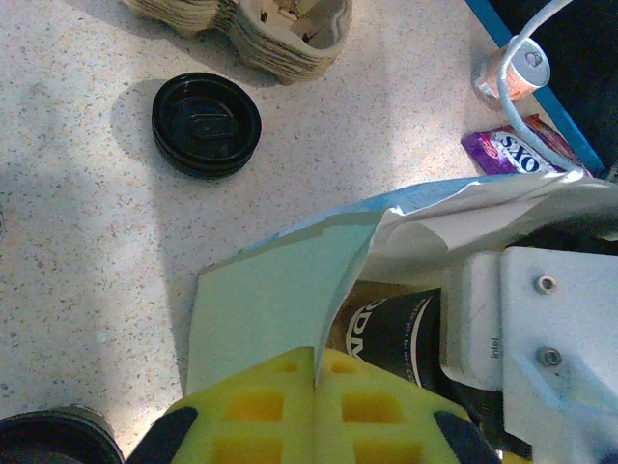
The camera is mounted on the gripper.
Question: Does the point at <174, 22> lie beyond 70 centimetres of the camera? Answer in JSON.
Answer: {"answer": false}

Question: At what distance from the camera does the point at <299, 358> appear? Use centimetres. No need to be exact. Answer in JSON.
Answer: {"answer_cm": 8}

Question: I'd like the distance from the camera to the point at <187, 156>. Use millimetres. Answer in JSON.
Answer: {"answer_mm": 302}

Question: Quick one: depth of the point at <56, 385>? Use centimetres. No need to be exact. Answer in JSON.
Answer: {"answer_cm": 27}

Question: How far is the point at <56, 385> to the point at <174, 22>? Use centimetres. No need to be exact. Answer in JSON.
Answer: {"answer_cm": 30}

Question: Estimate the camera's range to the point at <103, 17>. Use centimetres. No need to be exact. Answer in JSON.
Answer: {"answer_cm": 34}

